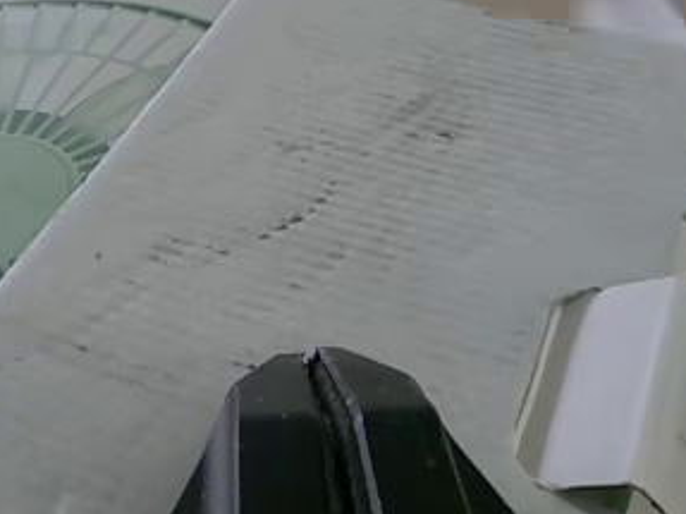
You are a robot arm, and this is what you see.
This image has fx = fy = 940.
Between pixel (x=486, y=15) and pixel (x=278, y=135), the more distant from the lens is pixel (x=486, y=15).
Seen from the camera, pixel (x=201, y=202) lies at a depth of 12.7 cm.
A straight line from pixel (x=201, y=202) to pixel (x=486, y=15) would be 6.6 cm long.
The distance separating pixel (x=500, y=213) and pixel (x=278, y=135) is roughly 3.4 cm.
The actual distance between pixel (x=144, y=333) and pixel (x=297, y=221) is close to 2.8 cm.
